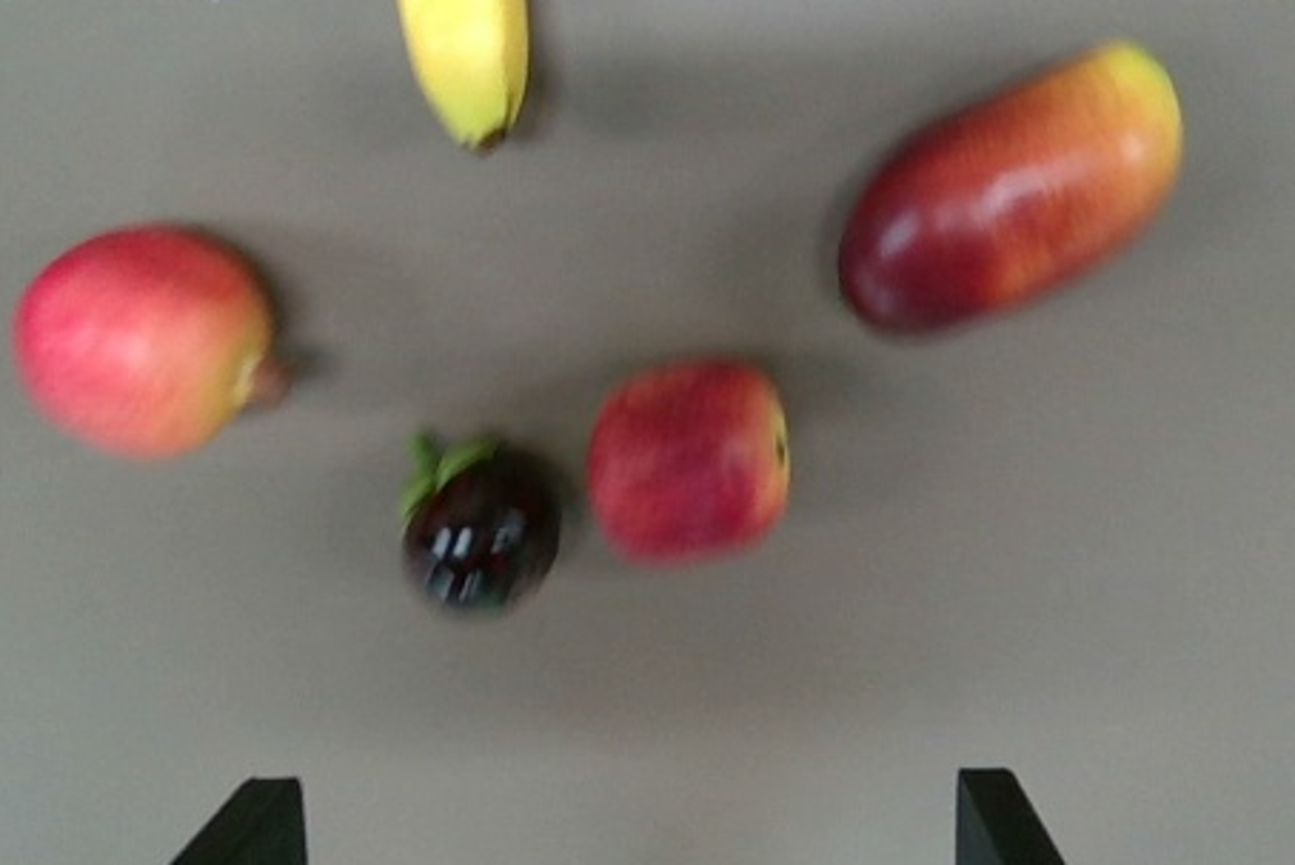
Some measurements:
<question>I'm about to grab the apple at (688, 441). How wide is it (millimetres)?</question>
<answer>69</answer>
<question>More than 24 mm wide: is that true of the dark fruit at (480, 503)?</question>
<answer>Yes.</answer>
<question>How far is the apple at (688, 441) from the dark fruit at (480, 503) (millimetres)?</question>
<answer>85</answer>
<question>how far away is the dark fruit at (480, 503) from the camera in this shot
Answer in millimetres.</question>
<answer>401</answer>
